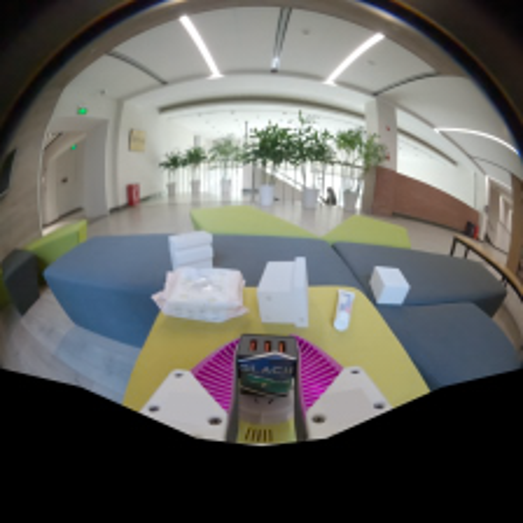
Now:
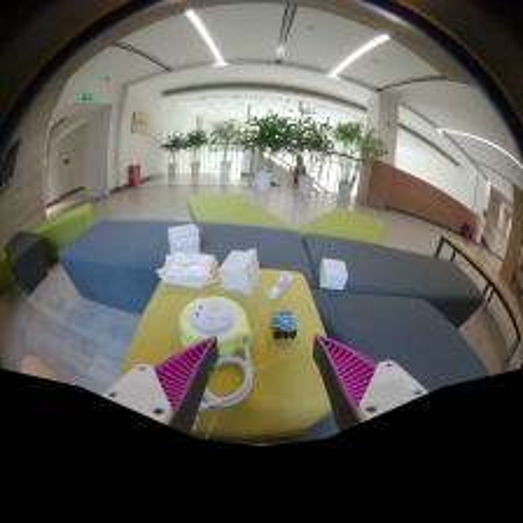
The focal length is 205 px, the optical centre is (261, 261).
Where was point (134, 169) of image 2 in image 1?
[133, 188]
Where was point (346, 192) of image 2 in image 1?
[351, 202]
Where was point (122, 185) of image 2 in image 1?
[121, 205]
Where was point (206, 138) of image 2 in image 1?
[205, 155]
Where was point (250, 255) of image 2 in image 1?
[302, 267]
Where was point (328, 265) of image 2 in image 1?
[384, 274]
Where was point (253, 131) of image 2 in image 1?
[253, 144]
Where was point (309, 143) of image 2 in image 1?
[311, 153]
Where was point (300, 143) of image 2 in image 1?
[302, 154]
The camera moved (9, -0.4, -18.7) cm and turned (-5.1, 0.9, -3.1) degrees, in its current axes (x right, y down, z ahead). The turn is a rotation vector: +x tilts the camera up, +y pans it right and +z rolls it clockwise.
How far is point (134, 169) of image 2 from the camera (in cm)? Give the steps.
In image 1: (133, 188)
Lens distortion: too large to triangulate
Depth by eye ≈ 407.2 cm
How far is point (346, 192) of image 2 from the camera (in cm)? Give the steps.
In image 1: (351, 202)
Lens distortion: too large to triangulate
Depth by eye ≈ 425.3 cm
